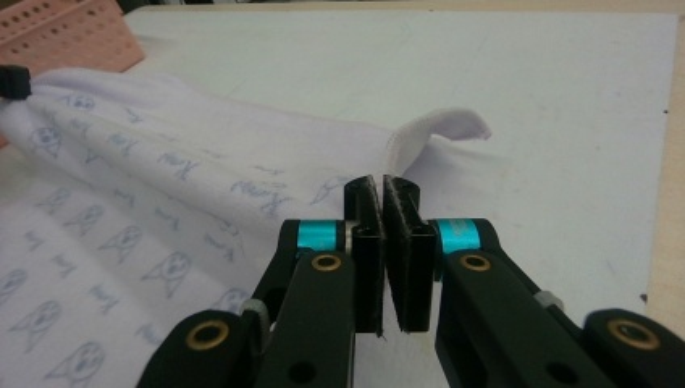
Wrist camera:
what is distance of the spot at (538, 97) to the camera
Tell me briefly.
In camera coordinates, the spot at (538, 97) has a depth of 23.5 cm.

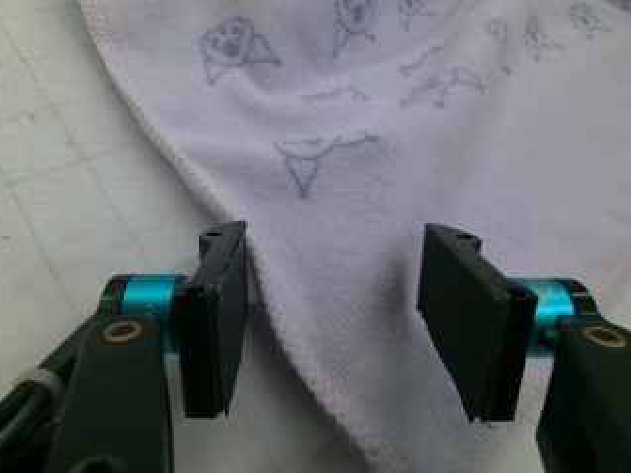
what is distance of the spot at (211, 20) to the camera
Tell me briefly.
In camera coordinates, the spot at (211, 20) has a depth of 14.3 cm.

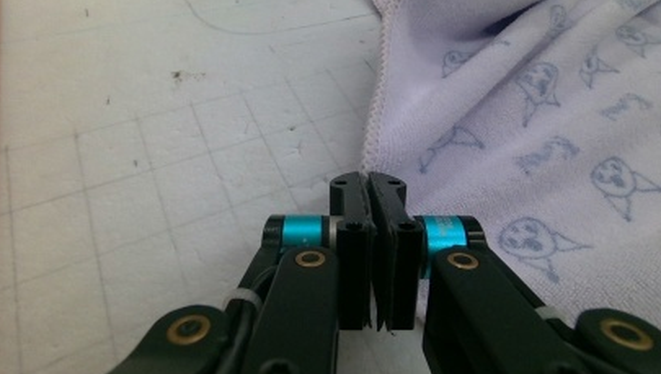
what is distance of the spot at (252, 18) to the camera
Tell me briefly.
In camera coordinates, the spot at (252, 18) has a depth of 16.9 cm.

